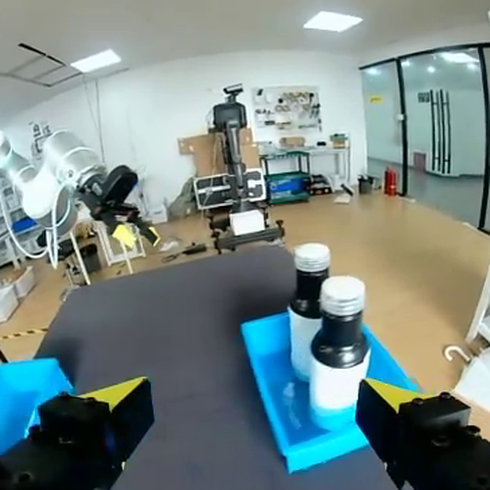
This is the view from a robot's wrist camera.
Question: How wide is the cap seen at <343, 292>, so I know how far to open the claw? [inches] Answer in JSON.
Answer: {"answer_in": 1.5}

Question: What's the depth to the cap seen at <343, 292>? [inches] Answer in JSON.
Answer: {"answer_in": 9.7}

